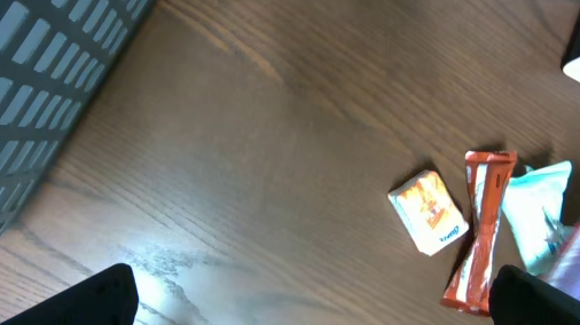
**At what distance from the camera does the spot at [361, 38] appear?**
Maybe 395 mm.

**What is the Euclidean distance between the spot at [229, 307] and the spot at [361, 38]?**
Somewhere around 311 mm.

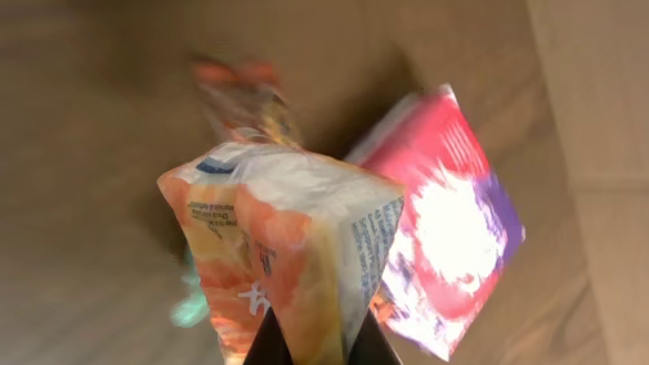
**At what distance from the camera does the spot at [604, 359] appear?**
Maybe 484 mm.

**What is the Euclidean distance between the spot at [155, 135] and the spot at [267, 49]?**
Somewhere around 86 mm.

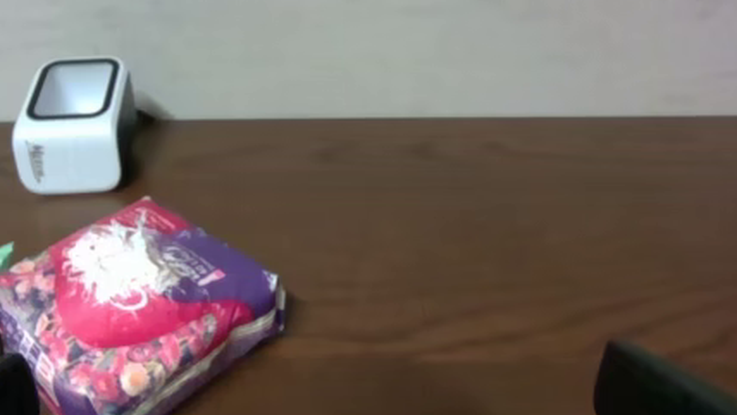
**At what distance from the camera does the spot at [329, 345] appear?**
Maybe 331 mm.

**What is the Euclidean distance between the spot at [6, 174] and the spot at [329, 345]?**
Somewhere around 370 mm.

